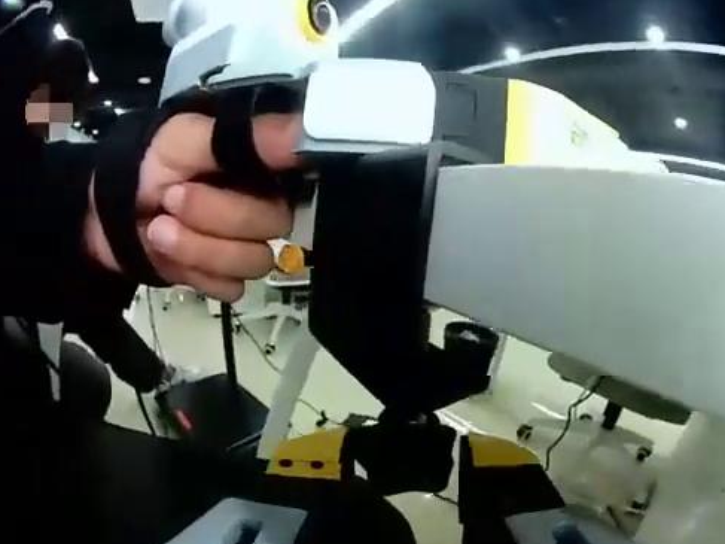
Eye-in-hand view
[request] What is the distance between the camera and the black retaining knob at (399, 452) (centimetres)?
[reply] 8.9
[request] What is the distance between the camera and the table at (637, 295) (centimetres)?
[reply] 2.4
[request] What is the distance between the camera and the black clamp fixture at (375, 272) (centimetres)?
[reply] 6.7
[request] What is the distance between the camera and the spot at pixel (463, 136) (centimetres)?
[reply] 7.3
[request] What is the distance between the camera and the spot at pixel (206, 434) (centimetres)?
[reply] 82.6
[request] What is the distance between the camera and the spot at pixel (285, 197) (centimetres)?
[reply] 11.7
